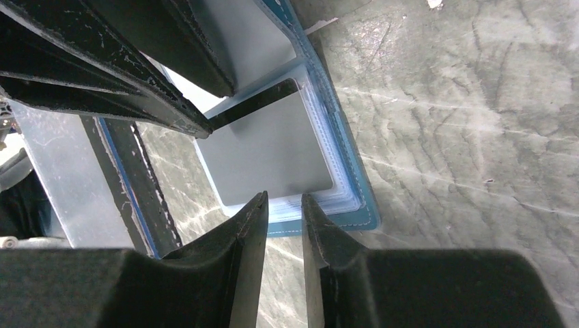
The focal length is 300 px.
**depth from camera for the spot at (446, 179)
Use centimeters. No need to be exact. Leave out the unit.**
12

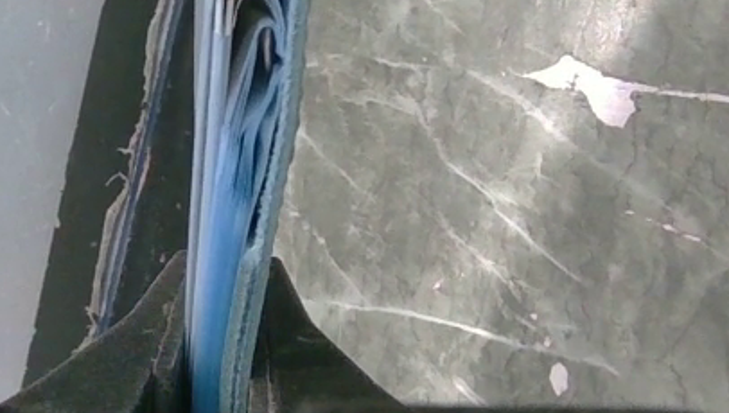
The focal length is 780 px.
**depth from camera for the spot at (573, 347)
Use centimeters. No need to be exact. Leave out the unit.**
23

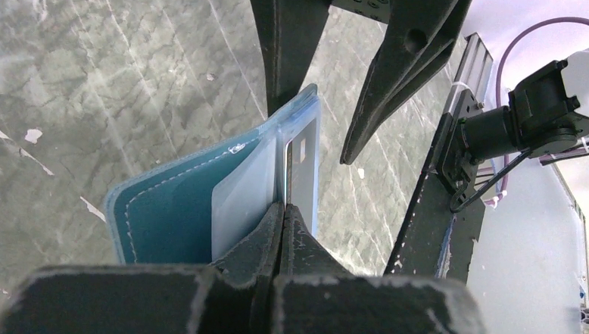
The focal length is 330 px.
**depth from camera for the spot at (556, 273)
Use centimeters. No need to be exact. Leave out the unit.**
57

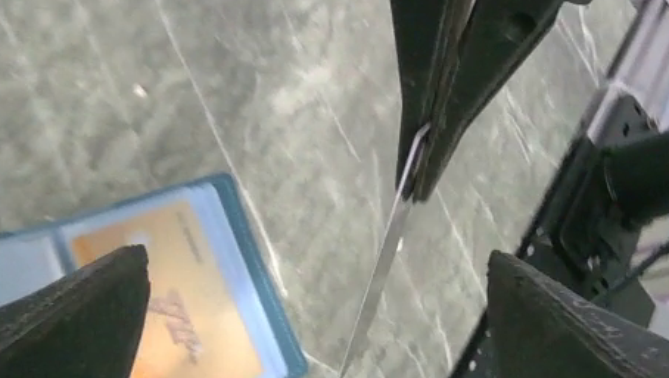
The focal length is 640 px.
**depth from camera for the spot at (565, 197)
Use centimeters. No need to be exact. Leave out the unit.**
46

